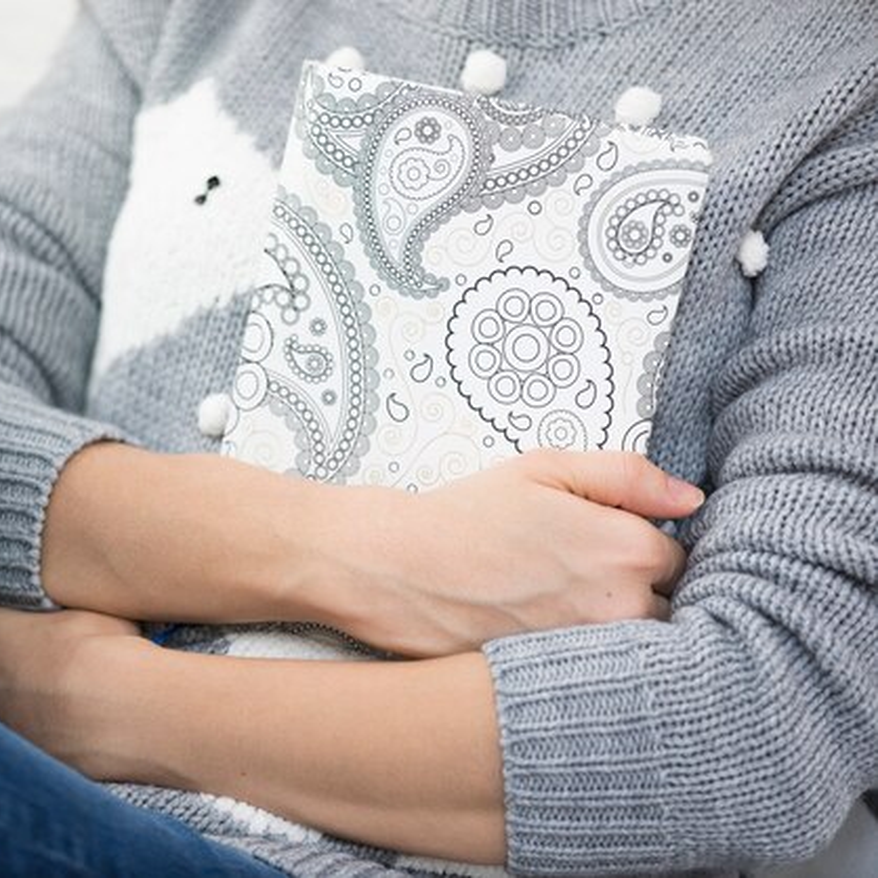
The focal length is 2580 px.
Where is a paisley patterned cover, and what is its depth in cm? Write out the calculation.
Position in the image: (458, 282)
Edge pixels: (236, 374), (706, 181)
Size in the image = sqrt((706 - 236)^2 + (374 - 181)^2) = 508 px
True size ≈ 16.8 cm
Distance from the camera = focal length * true size / size in the image = 2580 * 16.8 / 508 = 85.3 cm
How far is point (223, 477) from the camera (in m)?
0.85
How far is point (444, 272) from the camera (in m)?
0.85
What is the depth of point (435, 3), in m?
0.91
